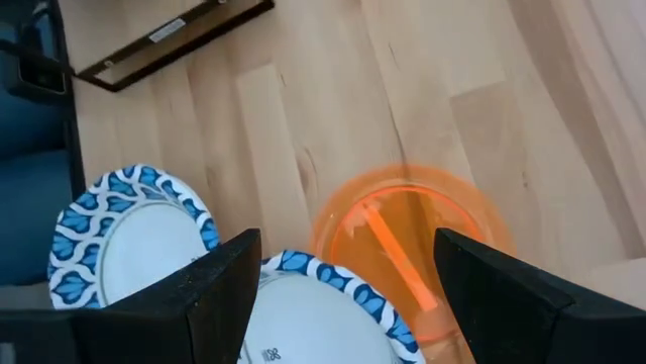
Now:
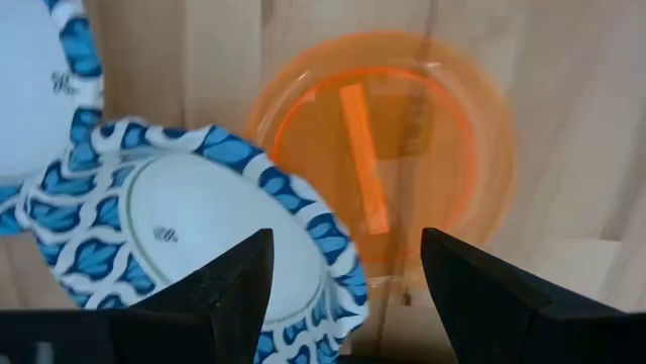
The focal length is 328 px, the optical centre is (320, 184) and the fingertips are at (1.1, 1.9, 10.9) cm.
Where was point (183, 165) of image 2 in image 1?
[280, 289]
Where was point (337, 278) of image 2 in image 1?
[387, 332]
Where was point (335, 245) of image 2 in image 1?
[376, 305]
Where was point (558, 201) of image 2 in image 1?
[566, 239]
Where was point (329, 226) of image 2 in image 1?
[367, 292]
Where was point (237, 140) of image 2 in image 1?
[301, 253]
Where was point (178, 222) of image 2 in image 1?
[277, 341]
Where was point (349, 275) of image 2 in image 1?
[394, 327]
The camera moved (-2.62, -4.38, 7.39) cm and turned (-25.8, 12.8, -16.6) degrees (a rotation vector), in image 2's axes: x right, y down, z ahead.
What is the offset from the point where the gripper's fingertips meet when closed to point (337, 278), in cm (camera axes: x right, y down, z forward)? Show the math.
Match in image 1: (387, 332)
Lens distortion: small
With the camera's turn undone = (387, 332) rotated by (25.8, -12.8, 16.6) degrees = (290, 177)
Disparity in y = 177 - 278 = -101 px
Pixels from centre = 177 - 184 = -7 px
Depth = (focal length * move down - pixels from centre * move ahead) / disparity = (328 * (-4.38) - (-7) * 7.39) / (-101) = (-1436.64 - (-51.73)) / (-101) = -1384.91 / (-101) = 13.7 cm
Right of the camera = (x - centre x) * depth / focal length = (337 - 320) * 13.7 / 328 = 0.7 cm
Down from the camera = (y - centre y) * depth / focal length = (278 - 184) * 13.7 / 328 = 3.9 cm
From the fingertips = (right, down, depth) - fingertips = (0.7, 3.9, 13.7) - (1.1, 1.9, 10.9) = (-0.4, 2.0, 2.8) cm
Between the fingers? no
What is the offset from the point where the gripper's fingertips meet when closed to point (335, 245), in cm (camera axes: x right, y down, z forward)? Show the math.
Match in image 1: (376, 305)
Lens distortion: small
With the camera's turn undone = (376, 305) rotated by (25.8, -12.8, 16.6) degrees = (287, 153)
Disparity in y = 153 - 245 = -92 px
Pixels from centre = 153 - 184 = -31 px
Depth = (focal length * move down - pixels from centre * move ahead) / disparity = (328 * (-4.38) - (-31) * 7.39) / (-92) = (-1436.64 - (-229.09)) / (-92) = -1207.55 / (-92) = 13.1 cm
Right of the camera = (x - centre x) * depth / focal length = (335 - 320) * 13.1 / 328 = 0.6 cm
Down from the camera = (y - centre y) * depth / focal length = (245 - 184) * 13.1 / 328 = 2.4 cm
From the fingertips = (right, down, depth) - fingertips = (0.6, 2.4, 13.1) - (1.1, 1.9, 10.9) = (-0.5, 0.5, 2.2) cm
Between the fingers? no
